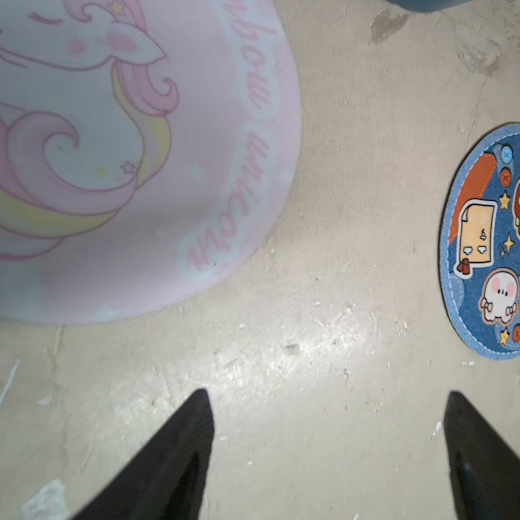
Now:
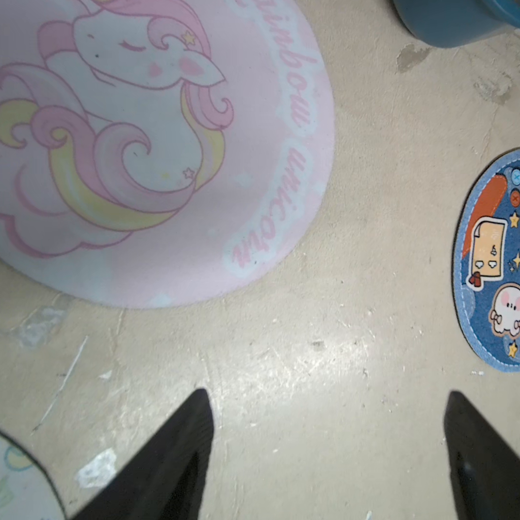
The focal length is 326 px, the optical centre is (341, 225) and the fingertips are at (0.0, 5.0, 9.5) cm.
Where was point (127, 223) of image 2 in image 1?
[56, 228]
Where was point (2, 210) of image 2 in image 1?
out of view
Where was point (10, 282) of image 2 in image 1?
out of view
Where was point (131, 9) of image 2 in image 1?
out of view
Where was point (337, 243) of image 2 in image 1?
[310, 237]
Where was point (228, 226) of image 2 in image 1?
[181, 225]
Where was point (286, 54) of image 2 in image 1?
[239, 24]
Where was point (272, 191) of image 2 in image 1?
[231, 184]
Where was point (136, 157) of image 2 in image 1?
[61, 151]
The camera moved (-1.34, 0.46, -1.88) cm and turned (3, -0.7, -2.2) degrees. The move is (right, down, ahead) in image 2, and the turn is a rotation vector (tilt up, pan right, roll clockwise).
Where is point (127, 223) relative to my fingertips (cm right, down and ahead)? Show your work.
Same point in image 1: (56, 228)
Lens distortion: small
Without the rotation = (56, 228) rotated by (-3, 0.7, 2.2) degrees = (62, 234)
Disparity in x = 62 - 127 = -65 px
Pixels from centre = 62 - 341 = -279 px
Depth = (focal length * move right - pixels from centre * move ahead) / disparity = (326 * (-1.34) - (-279) * (-1.88)) / (-65) = (-436.84 - 524.52) / (-65) = -961.36 / (-65) = 14.8 cm
Right of the camera = (x - centre x) * depth / focal length = (127 - 341) * 14.8 / 326 = -9.7 cm
Down from the camera = (y - centre y) * depth / focal length = (223 - 225) * 14.8 / 326 = -0.1 cm
Offset = (right, down, depth) - fingertips = (-9.7, -0.1, 14.8) - (0.0, 5.0, 9.5) = (-9.7, -5.1, 5.3) cm
Would closing now pinch that exact spot? no
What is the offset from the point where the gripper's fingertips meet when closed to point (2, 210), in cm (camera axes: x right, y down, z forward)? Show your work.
Same point in image 1: out of view, so can't triangulate
Depth: about 13.0 cm
Right of the camera = (x - centre x) * depth / focal length = (2 - 341) * 13.0 / 326 = -13.5 cm
Down from the camera = (y - centre y) * depth / focal length = (210 - 225) * 13.0 / 326 = -0.6 cm
Offset = (right, down, depth) - fingertips = (-13.5, -0.6, 13.0) - (0.0, 5.0, 9.5) = (-13.5, -5.6, 3.5) cm
Would closing now pinch that exact spot? no
